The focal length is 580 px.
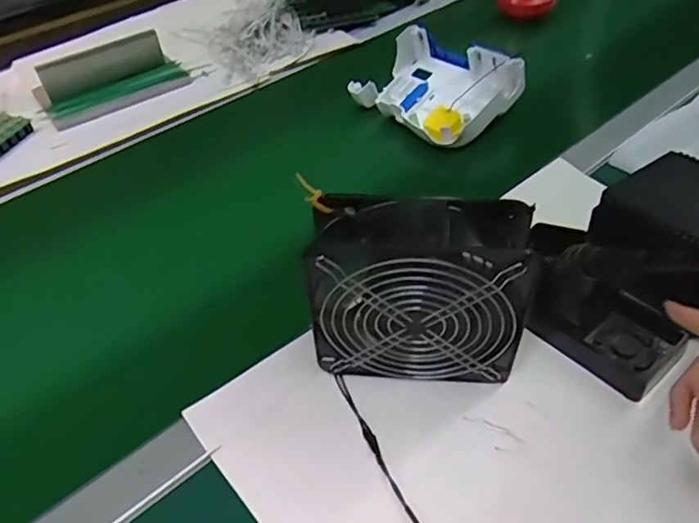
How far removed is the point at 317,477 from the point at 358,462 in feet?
0.104

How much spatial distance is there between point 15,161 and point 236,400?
0.491 m

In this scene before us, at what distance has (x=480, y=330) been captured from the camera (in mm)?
406

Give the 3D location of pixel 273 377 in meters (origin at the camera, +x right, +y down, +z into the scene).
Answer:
(-0.061, 0.094, 0.466)

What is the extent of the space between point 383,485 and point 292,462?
0.070 metres

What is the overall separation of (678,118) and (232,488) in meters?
0.555

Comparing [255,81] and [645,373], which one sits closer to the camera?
[645,373]

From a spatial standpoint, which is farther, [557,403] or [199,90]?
[199,90]

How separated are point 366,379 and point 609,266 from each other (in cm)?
20.2

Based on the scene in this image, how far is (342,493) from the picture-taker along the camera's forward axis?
0.406m

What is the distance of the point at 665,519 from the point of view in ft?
1.264

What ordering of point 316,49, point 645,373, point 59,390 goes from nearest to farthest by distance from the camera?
point 645,373 → point 59,390 → point 316,49

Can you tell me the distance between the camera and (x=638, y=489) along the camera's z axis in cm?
39.6

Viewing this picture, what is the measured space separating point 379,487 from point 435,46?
57.6cm

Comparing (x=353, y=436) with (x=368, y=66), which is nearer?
(x=353, y=436)

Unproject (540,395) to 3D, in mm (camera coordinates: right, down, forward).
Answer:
(148, 104, 448)

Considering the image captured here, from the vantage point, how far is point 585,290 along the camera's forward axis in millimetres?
455

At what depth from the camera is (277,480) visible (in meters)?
0.417

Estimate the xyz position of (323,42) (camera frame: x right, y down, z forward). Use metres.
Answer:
(-0.040, -0.338, 0.894)

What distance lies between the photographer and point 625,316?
47.1cm

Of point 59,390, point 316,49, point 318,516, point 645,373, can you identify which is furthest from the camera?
point 316,49

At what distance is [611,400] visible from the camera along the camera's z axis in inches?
17.43

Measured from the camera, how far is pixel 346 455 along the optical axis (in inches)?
16.69
